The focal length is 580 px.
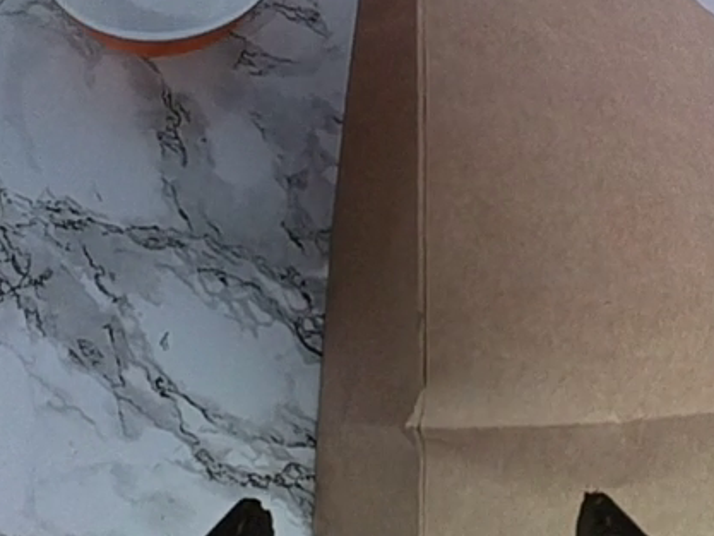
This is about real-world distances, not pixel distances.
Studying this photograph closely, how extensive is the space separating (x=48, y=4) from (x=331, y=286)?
21.8 centimetres

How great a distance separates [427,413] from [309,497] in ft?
0.43

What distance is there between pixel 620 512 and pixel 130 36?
23.5 cm

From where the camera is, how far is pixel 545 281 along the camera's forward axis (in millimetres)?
175

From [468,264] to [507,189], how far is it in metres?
0.03

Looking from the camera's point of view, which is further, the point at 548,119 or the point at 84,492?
the point at 84,492

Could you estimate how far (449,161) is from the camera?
175 mm

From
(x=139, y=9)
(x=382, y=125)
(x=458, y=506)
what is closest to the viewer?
(x=458, y=506)

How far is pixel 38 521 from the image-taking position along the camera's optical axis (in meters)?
0.22

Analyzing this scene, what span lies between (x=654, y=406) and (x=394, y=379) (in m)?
0.09

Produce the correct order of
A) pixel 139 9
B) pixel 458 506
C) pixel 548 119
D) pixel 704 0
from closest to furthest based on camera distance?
pixel 458 506 < pixel 548 119 < pixel 139 9 < pixel 704 0

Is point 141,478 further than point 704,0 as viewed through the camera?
No

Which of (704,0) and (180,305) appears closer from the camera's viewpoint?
(180,305)

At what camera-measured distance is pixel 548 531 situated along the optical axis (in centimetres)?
15.5

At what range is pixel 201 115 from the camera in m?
0.28

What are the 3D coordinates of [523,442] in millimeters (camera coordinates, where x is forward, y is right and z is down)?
(159, 47, 52)

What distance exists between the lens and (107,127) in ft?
0.86

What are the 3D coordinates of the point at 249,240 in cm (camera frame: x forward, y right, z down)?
(27.3, -5.1, -1.3)

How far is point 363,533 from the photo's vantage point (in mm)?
184

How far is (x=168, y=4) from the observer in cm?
27.4

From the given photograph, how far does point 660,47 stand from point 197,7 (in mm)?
238

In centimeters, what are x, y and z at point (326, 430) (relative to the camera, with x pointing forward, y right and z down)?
(24.1, -1.4, 6.9)

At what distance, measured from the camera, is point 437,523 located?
0.15m
